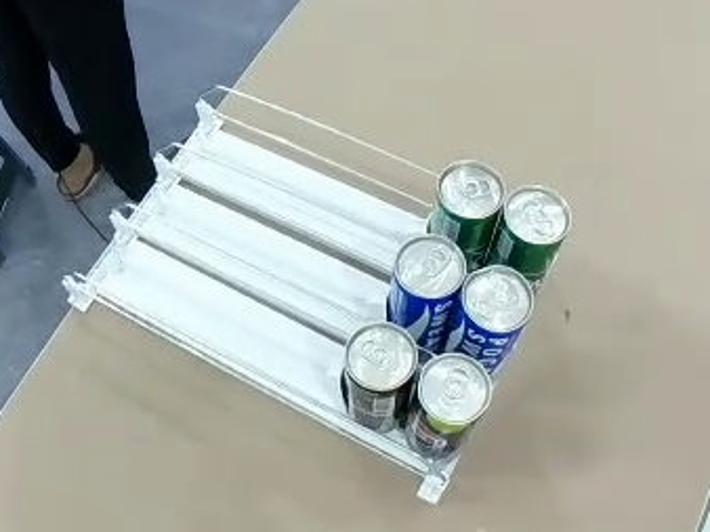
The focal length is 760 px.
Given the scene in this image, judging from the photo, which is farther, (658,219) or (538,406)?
(658,219)

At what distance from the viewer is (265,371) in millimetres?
640

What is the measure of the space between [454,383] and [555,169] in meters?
0.32

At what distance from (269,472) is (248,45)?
64.05 inches

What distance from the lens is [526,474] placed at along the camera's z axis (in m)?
0.61

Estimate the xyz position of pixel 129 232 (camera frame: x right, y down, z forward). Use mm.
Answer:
(-214, -34, 699)

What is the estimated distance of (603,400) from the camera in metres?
0.64

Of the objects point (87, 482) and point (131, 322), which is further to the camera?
point (131, 322)

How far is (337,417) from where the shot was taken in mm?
620

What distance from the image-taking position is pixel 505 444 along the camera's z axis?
622 mm

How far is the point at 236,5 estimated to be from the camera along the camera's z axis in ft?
6.86

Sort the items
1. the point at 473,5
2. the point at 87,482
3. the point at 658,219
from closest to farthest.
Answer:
the point at 87,482 < the point at 658,219 < the point at 473,5

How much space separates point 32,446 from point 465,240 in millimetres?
409

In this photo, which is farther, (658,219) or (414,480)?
(658,219)

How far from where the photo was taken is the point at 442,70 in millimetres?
806

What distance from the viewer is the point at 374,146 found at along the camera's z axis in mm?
756

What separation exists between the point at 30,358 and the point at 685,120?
140.3cm

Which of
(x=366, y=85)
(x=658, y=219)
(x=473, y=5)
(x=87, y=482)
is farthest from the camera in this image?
(x=473, y=5)

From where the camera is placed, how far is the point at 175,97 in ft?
6.34

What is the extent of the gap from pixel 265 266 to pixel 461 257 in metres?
0.22

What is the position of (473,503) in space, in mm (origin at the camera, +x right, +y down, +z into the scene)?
(101, 193, 598)

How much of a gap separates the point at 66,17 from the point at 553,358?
0.94 m

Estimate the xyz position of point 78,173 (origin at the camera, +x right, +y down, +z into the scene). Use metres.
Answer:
(-0.648, -0.226, 1.700)
